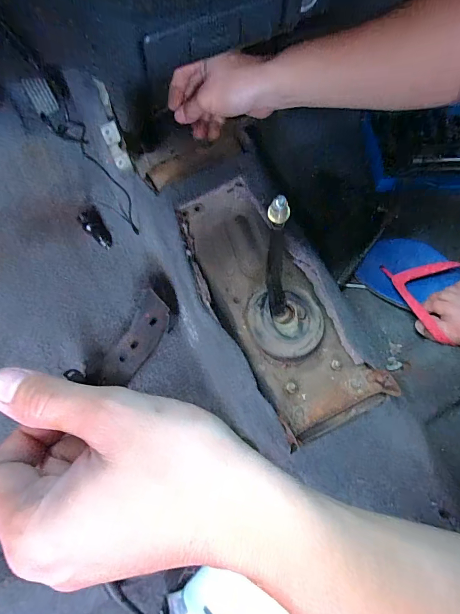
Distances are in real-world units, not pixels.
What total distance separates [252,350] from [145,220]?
0.297m

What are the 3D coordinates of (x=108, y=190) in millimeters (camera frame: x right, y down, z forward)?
(-220, -211, 633)

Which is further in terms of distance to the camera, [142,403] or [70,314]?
[70,314]

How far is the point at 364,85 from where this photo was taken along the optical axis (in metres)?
0.357

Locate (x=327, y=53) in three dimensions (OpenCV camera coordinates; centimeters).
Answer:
(9.6, -24.9, 34.4)

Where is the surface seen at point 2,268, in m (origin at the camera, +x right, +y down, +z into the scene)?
(-0.416, -0.071, 0.640)

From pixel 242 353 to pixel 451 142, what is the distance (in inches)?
23.83

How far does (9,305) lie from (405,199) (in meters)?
0.743

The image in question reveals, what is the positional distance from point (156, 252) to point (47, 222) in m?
0.245

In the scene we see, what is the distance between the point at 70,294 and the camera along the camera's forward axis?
62.8 cm

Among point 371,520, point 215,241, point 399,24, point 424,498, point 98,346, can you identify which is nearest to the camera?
point 371,520

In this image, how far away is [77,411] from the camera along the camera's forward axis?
151 millimetres

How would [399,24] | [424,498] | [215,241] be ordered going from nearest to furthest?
[399,24] → [424,498] → [215,241]

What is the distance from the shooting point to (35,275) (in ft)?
2.112

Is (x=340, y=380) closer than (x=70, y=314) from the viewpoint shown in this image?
Yes

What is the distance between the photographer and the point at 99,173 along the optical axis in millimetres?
625

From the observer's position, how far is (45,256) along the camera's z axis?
0.656 meters

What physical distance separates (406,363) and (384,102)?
34.8 cm

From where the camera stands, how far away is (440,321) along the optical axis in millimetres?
517

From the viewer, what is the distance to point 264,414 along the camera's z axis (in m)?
0.422

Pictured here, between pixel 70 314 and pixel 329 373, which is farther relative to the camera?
pixel 70 314

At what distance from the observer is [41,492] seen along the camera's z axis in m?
0.141

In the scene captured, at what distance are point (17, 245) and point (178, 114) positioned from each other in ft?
1.362
